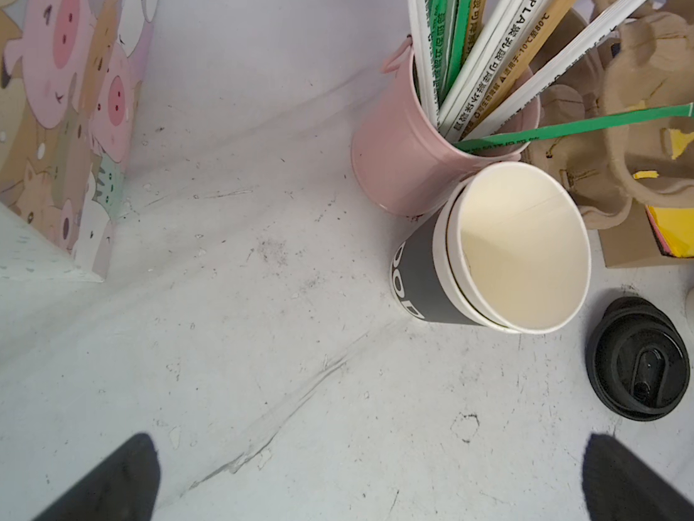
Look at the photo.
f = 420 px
If a pan meant to centre the lid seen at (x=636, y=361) went the right way but far too far, which edge of the view would the lid drift toward, right or left?
left
From the wrist camera's view, which side of the lid faces away from the gripper: left or right?
right
